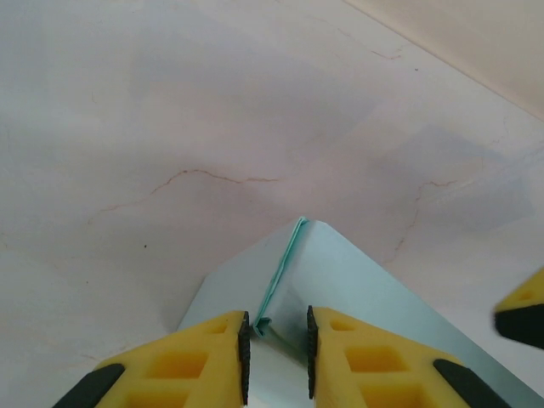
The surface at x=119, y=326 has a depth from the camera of 16 centimeters.
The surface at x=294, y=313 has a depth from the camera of 9 centimeters.
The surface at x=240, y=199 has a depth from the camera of 22 centimeters.
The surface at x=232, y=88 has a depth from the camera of 26 centimeters.
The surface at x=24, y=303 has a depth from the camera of 15 centimeters.
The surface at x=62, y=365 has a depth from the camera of 14 centimeters.
